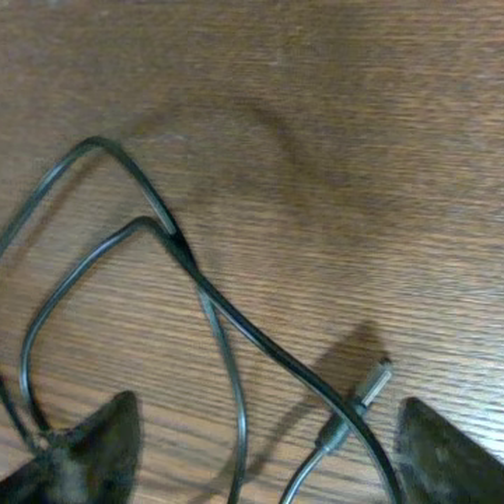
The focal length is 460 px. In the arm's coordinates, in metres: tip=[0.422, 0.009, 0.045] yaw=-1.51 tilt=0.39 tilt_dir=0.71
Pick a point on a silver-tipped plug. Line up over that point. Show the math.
Silver-tipped plug: pixel (368, 385)
Where the gripper would land: (312, 340)
Error right in the picture ≈ 0.017 m
Error up in the picture ≈ -0.012 m
Picture right, in the arm's axes = (cos(yaw), sin(yaw)) = (cos(-1.51), sin(-1.51)) = (0.061, -0.998)
Picture up, in the arm's axes = (-sin(yaw), cos(yaw)) = (0.998, 0.061)
Move = error right * picture right + error up * picture up = 0.017 * (0.061, -0.998) + (-0.012) * (0.998, 0.061) = (-0.011, -0.018) m
New position = tip + move = (0.422, 0.009) + (-0.011, -0.018) = (0.411, -0.009) m
Length of the move = sqrt((-0.011)^2 + (-0.018)^2) = 0.021 m
Already lined up (within 0.02 m)? 0.021 >= 0.02, so no
